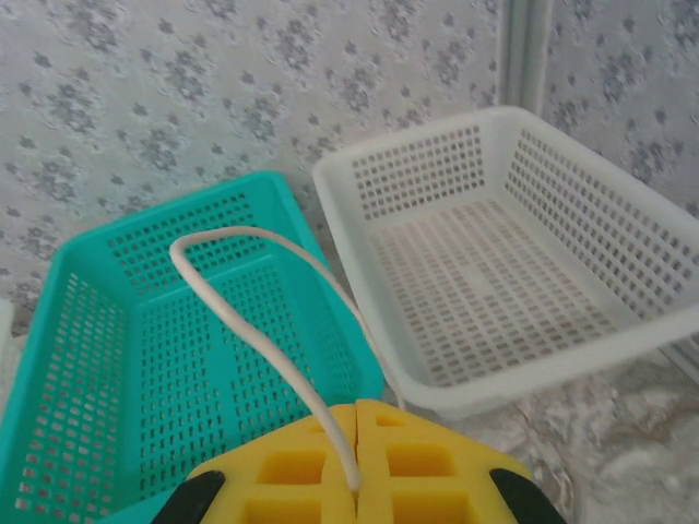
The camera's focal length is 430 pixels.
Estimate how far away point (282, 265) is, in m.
0.528
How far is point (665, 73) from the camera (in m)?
0.357
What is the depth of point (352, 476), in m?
0.062
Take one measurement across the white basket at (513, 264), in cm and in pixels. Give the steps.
True span ≈ 26.2 cm
Edge pixels: (357, 299), (656, 194)
Span in pixels = √((656 - 357)² + (299 - 194)²) = 317 px
